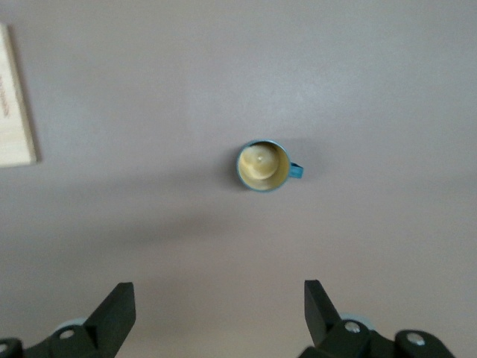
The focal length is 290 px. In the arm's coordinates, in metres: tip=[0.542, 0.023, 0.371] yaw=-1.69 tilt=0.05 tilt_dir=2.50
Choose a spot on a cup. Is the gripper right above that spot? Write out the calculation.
Cup: at (262, 165)
Where the gripper would land: (237, 178)
Error right in the picture ~ 0.047 m
Error up in the picture ~ 0.024 m
Picture right, in the arm's axes = (cos(yaw), sin(yaw)) = (cos(-1.69), sin(-1.69)) = (-0.119, -0.993)
Picture up, in the arm's axes = (-sin(yaw), cos(yaw)) = (0.993, -0.119)
Move = error right * picture right + error up * picture up = 0.047 * (-0.119, -0.993) + 0.024 * (0.993, -0.119) = (0.018, -0.050) m
Goal = tip + move = (0.542, 0.023) + (0.018, -0.050) = (0.560, -0.027) m
Distance to move = sqrt(0.018**2 + (-0.050)**2) = 0.053 m
Lined up (within 0.02 m)? 0.053 >= 0.02, so no
